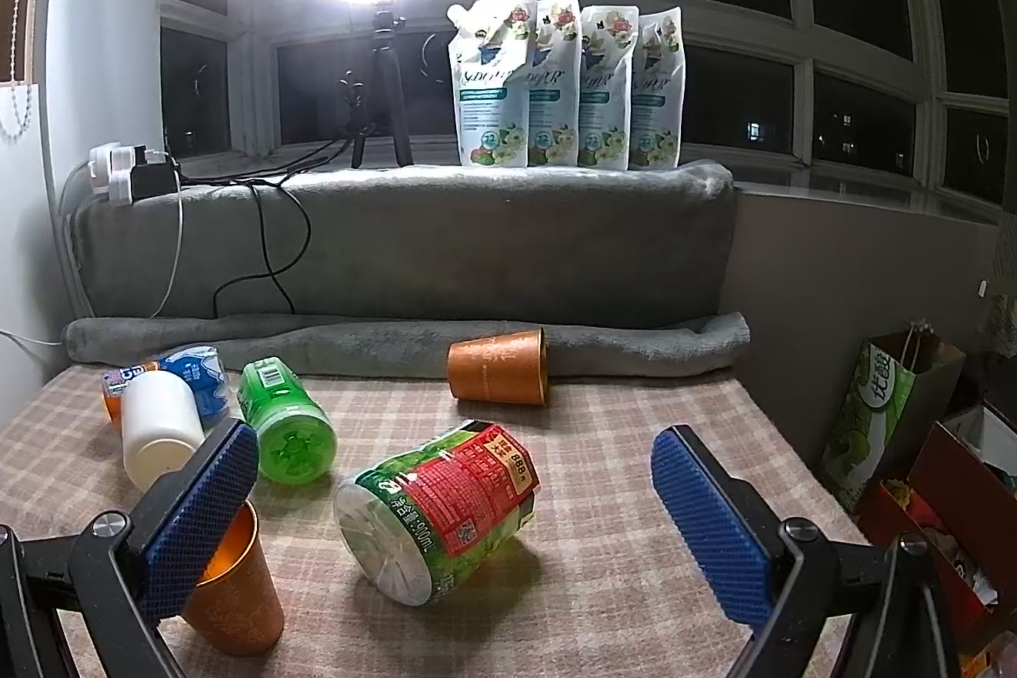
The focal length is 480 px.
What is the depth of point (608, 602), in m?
0.217
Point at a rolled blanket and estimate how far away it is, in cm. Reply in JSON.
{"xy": [642, 340], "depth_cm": 43.8}
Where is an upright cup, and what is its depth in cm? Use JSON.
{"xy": [238, 590], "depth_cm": 17.0}
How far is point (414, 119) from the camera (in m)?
1.203
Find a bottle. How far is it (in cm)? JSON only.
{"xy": [161, 429], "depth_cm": 28.1}
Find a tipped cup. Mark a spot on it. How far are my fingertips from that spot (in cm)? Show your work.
Where the fingertips would meet: at (455, 422), depth ≈ 12.9 cm
Tipped cup: at (500, 367), depth ≈ 39.8 cm
Ahead = object depth − fingertip depth = 39.8 − 12.9 = 26.9 cm
Right of the fingertips ≈ 4.1 cm
Down from the fingertips ≈ 2.8 cm
Straight-line distance = √(ahead² + right² + down²) = √(26.9² + 4.1² + 2.8²) = 27.4 cm
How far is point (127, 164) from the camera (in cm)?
47.7
